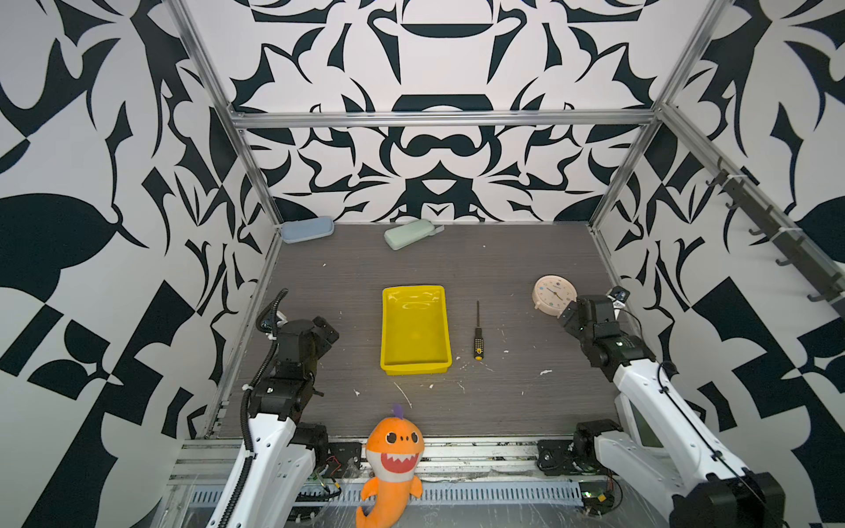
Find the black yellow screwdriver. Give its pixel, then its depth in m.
(478, 342), 0.913 m
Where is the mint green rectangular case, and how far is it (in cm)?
(397, 238), 116.4 cm
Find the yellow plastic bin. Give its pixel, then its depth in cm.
(415, 340), 93.8 cm
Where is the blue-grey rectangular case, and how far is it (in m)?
(299, 230), 1.190 m
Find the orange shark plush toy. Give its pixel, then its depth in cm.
(394, 446), 69.4 cm
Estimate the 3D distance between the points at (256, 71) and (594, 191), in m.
1.11
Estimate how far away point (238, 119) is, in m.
0.94
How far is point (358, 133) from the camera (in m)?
1.01
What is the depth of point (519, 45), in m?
0.83
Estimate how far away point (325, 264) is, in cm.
112.2
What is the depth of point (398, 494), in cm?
66.5
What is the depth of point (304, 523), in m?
0.68
